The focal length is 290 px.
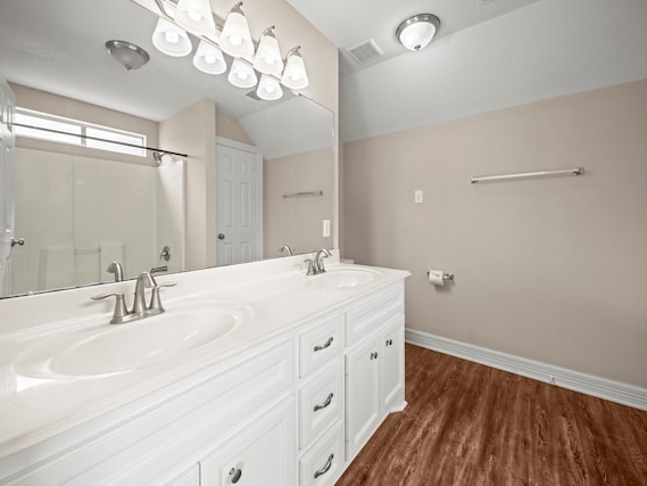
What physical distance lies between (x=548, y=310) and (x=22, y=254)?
285 centimetres

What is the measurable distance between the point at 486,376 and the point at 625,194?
1487 mm

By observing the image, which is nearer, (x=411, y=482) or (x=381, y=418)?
(x=411, y=482)

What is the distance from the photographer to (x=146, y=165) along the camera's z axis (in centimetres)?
104

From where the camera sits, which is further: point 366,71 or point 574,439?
point 366,71

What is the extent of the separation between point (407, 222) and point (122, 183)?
2.29 meters

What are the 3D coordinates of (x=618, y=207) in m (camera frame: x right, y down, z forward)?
(1.84, -0.22, 1.87)

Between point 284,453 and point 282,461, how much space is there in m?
0.02

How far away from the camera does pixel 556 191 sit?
205 centimetres

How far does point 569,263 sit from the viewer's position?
204cm

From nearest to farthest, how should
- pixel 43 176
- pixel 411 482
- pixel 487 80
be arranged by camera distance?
pixel 43 176 → pixel 411 482 → pixel 487 80

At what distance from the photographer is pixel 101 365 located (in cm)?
72

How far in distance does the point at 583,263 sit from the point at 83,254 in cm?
274

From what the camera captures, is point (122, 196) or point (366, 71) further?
point (366, 71)

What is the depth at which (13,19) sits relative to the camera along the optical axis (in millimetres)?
765

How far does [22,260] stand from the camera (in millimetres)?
794

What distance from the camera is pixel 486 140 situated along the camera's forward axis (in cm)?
231

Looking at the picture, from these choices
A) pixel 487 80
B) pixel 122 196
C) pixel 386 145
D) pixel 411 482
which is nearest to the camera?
pixel 122 196

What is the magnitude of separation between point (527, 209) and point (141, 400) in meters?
2.51

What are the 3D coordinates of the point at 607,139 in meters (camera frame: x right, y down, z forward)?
(1.79, -0.66, 1.89)

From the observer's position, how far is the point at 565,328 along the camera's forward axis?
2.07 m

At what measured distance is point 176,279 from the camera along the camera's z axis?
3.70 feet

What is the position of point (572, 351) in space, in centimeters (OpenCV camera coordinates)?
(171, 74, 205)
